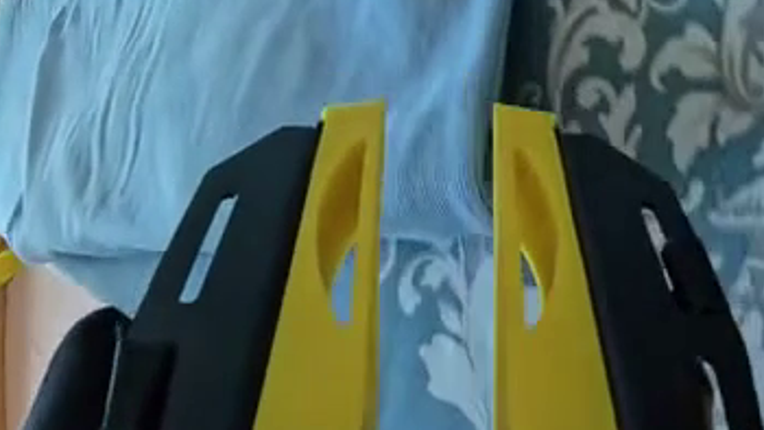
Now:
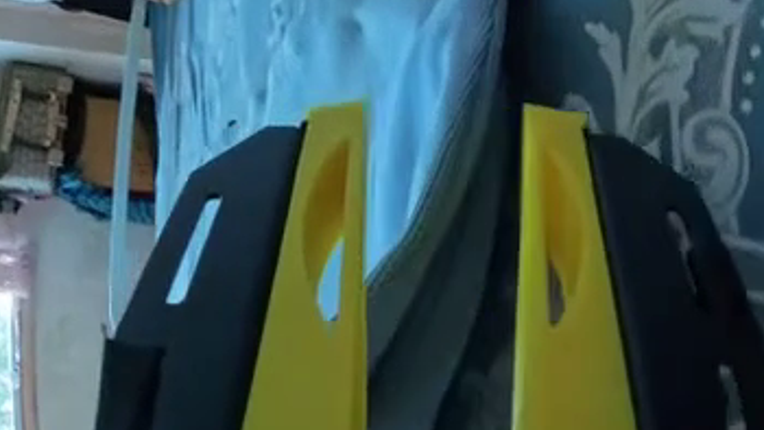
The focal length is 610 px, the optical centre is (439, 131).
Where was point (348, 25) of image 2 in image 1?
out of view
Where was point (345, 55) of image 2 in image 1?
out of view
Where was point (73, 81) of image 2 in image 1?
out of view
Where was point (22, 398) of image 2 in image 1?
out of view
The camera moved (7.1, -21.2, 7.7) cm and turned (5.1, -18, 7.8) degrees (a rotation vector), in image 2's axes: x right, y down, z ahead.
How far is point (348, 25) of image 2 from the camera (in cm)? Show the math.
Match in image 1: out of view, so can't triangulate
Depth ≈ 46.6 cm
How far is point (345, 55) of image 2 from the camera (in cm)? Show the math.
Match in image 1: out of view, so can't triangulate
Depth ≈ 47.0 cm
